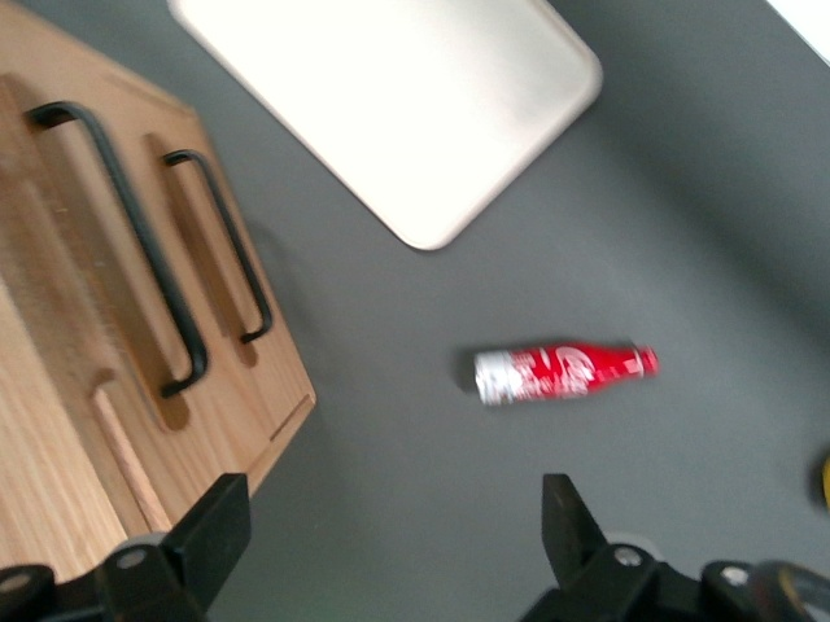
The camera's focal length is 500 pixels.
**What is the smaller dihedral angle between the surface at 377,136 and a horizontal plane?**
approximately 1°

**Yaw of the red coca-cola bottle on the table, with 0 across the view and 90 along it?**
approximately 7°

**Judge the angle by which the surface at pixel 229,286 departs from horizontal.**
approximately 90°

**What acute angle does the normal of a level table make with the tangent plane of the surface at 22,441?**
approximately 87°

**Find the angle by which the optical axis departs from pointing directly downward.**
approximately 9°

